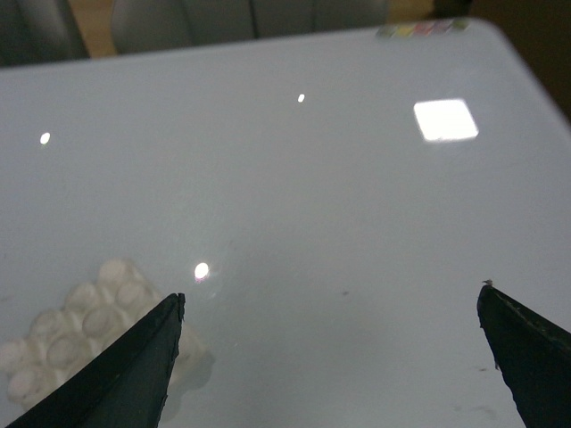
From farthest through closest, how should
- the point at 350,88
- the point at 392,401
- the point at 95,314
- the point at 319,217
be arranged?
the point at 350,88 → the point at 319,217 → the point at 95,314 → the point at 392,401

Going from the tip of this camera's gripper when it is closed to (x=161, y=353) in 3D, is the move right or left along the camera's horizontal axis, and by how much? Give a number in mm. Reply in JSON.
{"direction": "left", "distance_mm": 38}

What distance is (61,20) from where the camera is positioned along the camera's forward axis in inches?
23.73

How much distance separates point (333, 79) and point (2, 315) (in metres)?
0.48

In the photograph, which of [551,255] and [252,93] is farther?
[252,93]

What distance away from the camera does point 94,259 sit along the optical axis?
14.41 inches

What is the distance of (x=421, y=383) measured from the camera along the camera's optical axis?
27.8 centimetres

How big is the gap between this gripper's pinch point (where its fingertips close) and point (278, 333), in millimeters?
224

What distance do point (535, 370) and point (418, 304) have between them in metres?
0.25

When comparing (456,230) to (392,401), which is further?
(456,230)

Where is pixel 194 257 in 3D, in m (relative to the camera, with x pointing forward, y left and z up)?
(0.359, 0.093, -0.039)

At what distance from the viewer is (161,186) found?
41.9 centimetres

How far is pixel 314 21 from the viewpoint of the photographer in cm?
63.5

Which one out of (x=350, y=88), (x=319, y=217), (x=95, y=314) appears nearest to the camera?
(x=95, y=314)

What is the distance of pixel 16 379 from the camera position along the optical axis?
275mm

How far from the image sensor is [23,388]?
273 mm

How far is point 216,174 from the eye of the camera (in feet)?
1.39

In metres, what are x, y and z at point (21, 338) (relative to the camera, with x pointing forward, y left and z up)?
(0.300, 0.225, -0.103)

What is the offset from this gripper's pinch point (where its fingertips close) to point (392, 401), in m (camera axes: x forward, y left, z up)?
(0.173, -0.075, -0.120)

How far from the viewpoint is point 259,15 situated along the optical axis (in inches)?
24.74

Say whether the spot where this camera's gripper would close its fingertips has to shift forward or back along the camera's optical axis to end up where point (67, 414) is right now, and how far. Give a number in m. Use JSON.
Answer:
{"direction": "back", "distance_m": 0.040}

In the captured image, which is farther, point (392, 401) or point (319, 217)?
point (319, 217)

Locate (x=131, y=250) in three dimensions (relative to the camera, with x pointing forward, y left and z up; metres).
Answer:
(0.369, 0.161, -0.033)

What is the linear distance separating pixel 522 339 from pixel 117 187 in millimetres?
432

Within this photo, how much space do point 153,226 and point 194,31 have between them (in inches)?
17.32

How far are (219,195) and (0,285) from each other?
0.24m

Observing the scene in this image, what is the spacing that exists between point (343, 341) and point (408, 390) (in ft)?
0.20
